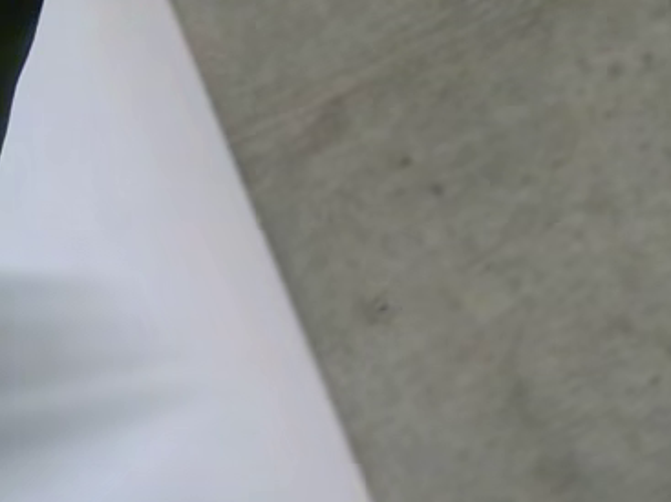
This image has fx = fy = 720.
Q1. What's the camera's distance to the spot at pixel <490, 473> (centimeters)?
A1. 61.8

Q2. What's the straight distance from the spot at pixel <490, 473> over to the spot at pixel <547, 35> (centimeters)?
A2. 38.5

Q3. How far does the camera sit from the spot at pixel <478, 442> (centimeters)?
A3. 62.3

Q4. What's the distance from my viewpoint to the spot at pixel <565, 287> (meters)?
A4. 0.609

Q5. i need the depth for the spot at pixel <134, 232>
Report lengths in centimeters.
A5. 45.0

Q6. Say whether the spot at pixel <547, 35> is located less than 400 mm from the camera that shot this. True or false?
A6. false

